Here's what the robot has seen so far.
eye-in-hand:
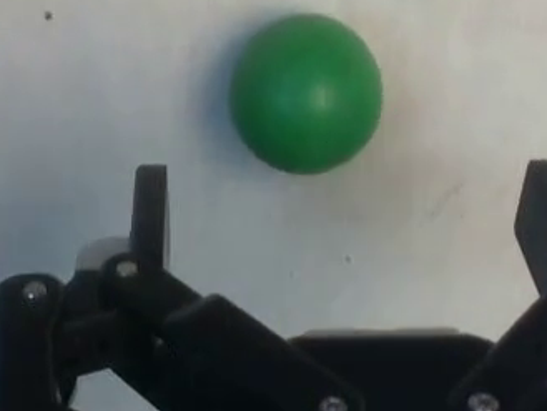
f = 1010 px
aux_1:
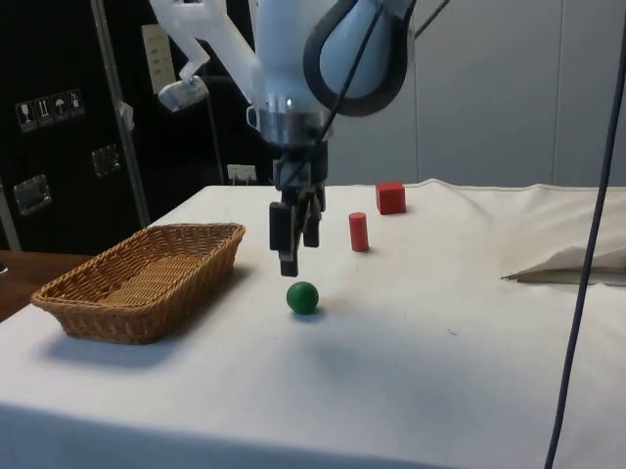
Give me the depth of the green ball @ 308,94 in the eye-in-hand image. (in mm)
~270 millimeters

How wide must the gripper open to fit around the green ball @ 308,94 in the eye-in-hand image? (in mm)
~42 millimeters

